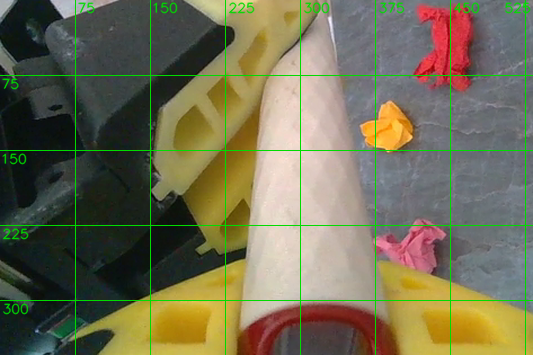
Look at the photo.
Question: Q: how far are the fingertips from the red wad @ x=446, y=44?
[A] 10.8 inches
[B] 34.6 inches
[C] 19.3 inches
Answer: [A] 10.8 inches

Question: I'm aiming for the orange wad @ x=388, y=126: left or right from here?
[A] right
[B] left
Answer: [A] right

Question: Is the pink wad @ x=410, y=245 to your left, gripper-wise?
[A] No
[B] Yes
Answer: [A] No

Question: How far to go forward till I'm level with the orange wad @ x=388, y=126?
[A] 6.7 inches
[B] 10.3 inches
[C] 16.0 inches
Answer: [B] 10.3 inches

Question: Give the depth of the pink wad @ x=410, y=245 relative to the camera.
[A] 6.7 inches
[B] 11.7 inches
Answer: [B] 11.7 inches

